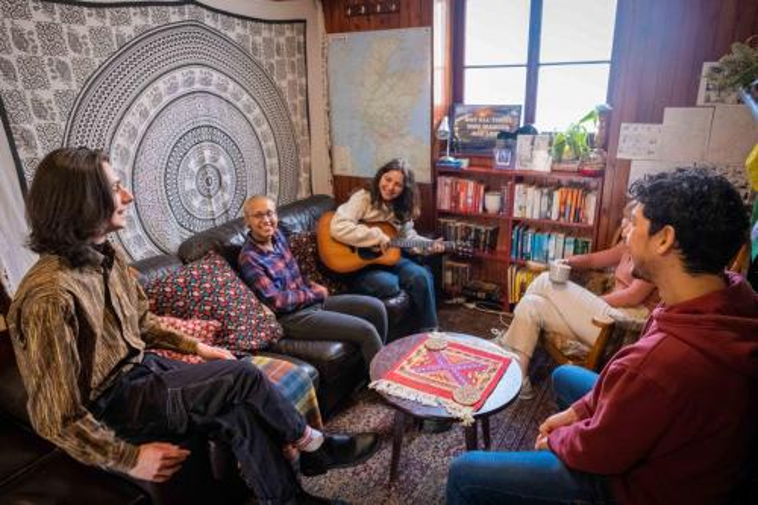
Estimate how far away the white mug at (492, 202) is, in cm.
323.4
